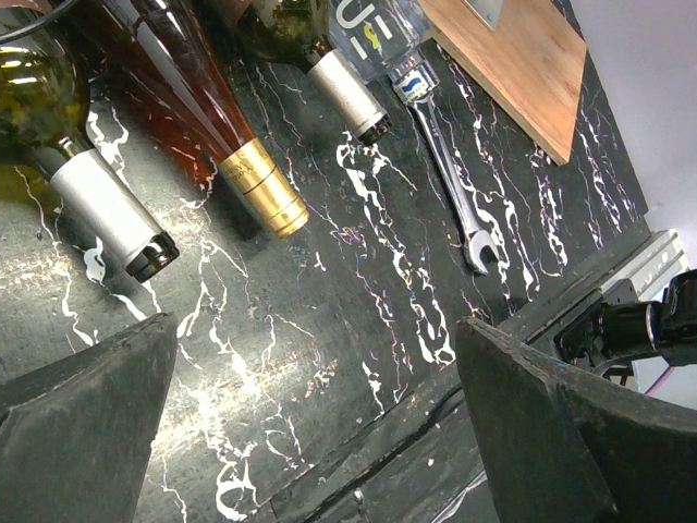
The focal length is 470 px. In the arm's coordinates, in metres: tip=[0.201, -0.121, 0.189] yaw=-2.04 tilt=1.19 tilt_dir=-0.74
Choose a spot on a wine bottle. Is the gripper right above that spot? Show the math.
Wine bottle: at (1, 97)
Where the gripper would land: (160, 348)
Offset right in the picture ≈ -0.099 m
Offset up in the picture ≈ 0.106 m
Picture right, in the arm's axes = (cos(yaw), sin(yaw)) = (cos(-2.04), sin(-2.04)) = (-0.452, -0.892)
Picture up, in the arm's axes = (-sin(yaw), cos(yaw)) = (0.892, -0.452)
Move = offset right × picture right + offset up × picture up = -0.099 × (-0.452, -0.892) + 0.106 × (0.892, -0.452) = (0.139, 0.040) m
Target = tip + move = (0.201, -0.121) + (0.139, 0.040) = (0.340, -0.081) m
Length of the move = √(0.139² + 0.040²) = 0.145 m
Lined up (within 0.02 m)? 0.145 ≥ 0.02, so no
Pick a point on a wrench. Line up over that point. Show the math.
Wrench: at (415, 78)
Where the gripper would land: (160, 348)
Offset right in the picture ≈ 0.165 m
Offset up in the picture ≈ 0.215 m
Picture right, in the arm's axes = (cos(yaw), sin(yaw)) = (cos(-2.04), sin(-2.04)) = (-0.452, -0.892)
Picture up, in the arm's axes = (-sin(yaw), cos(yaw)) = (0.892, -0.452)
Move = offset right × picture right + offset up × picture up = 0.165 × (-0.452, -0.892) + 0.215 × (0.892, -0.452) = (0.117, -0.244) m
Target = tip + move = (0.201, -0.121) + (0.117, -0.244) = (0.318, -0.365) m
Length of the move = √(0.117² + (-0.244)²) = 0.271 m
Lined up already (within 0.02 m)? 0.271 ≥ 0.02, so no
